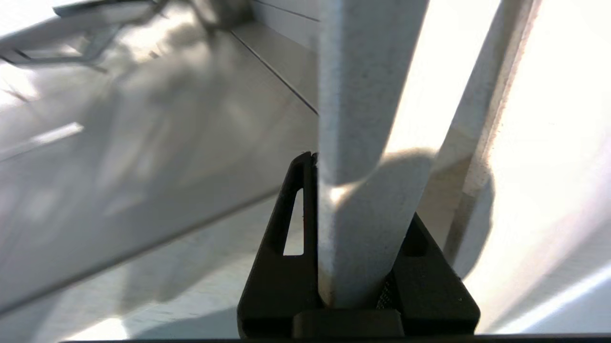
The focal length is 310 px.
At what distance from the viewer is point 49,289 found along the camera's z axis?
0.218 meters

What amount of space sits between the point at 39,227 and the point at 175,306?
8.42 inches

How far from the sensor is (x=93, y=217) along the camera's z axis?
276mm

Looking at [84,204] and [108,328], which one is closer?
[108,328]

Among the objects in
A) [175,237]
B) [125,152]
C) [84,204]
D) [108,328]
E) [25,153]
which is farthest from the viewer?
[25,153]

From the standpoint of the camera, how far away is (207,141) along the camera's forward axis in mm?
344

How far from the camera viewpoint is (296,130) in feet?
1.054

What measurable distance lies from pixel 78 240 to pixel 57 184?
0.138 m

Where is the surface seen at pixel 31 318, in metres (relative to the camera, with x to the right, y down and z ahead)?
(-0.153, 0.081, 0.170)

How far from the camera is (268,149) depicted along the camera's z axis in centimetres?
30.2

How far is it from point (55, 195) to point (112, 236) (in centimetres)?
14.2

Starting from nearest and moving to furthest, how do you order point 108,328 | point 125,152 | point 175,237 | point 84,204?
point 108,328, point 175,237, point 84,204, point 125,152

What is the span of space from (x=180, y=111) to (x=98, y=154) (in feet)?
0.381

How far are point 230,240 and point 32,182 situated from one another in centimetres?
34.2

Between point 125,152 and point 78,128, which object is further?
point 78,128

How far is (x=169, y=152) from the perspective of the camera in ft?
1.121

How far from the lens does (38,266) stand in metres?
0.239

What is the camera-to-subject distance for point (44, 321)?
0.166m

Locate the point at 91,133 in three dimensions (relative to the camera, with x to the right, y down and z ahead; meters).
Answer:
(-0.321, -0.060, 0.452)

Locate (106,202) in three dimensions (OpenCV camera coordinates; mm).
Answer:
(-192, 27, 292)

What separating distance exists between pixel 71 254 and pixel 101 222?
3.5cm

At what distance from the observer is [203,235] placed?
188mm

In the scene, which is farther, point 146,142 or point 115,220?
point 146,142
